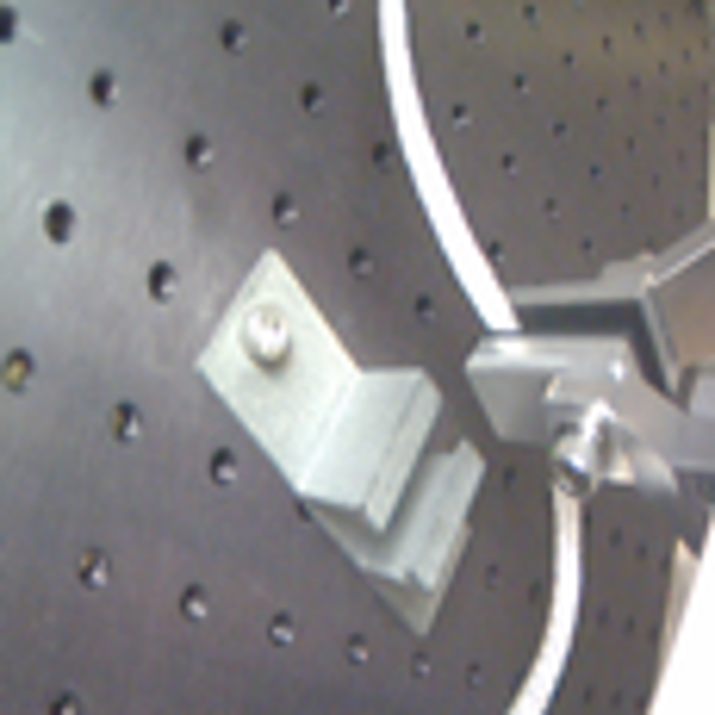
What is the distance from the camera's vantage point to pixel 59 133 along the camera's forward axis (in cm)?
12.6

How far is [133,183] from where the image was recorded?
0.448ft

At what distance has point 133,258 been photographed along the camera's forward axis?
5.37 inches

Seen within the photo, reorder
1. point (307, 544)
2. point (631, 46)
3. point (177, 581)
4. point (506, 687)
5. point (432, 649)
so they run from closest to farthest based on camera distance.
point (177, 581) < point (307, 544) < point (432, 649) < point (506, 687) < point (631, 46)

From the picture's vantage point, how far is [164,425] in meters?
0.14

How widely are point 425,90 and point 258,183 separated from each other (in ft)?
0.21

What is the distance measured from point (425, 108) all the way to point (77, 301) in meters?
0.11

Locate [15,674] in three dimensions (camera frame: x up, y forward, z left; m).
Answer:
(-0.049, 0.118, 0.071)

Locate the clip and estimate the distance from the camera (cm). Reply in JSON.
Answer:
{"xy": [357, 432], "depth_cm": 15.4}

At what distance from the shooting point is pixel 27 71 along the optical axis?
0.12 m

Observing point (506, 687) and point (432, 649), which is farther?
point (506, 687)

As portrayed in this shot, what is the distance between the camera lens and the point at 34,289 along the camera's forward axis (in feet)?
0.40

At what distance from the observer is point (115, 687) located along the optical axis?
5.15 inches

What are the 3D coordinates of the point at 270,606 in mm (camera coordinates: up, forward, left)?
(-46, 155, 21)

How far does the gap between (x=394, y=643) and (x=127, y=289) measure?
10.4cm

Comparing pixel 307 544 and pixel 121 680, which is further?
pixel 307 544

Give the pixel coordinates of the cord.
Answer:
(438, 183)

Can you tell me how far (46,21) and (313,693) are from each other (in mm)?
138

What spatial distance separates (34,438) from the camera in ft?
0.40
